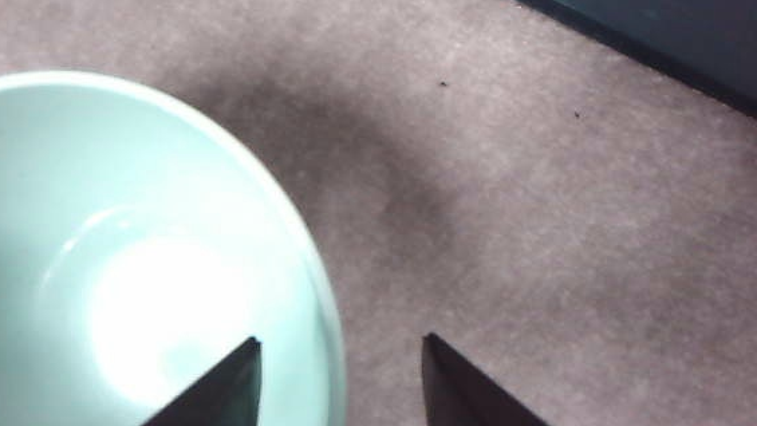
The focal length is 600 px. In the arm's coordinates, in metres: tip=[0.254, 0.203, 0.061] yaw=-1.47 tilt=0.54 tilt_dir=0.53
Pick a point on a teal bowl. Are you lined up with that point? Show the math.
Teal bowl: pixel (97, 243)
Going straight down, the gripper lands at: (343, 356)
Gap right in the picture ≈ -0.073 m
Gap up in the picture ≈ 0.024 m
Picture right, in the arm's axes = (cos(yaw), sin(yaw)) = (cos(-1.47), sin(-1.47)) = (0.101, -0.995)
Picture up, in the arm's axes = (-sin(yaw), cos(yaw)) = (0.995, 0.101)
Move = gap right × picture right + gap up × picture up = -0.073 × (0.101, -0.995) + 0.024 × (0.995, 0.101) = (0.017, 0.075) m
New position = tip + move = (0.254, 0.203) + (0.017, 0.075) = (0.271, 0.278) m
Length of the move = √(0.017² + 0.075²) = 0.077 m
Lined up (within 0.02 m)? 0.077 ≥ 0.02, so no
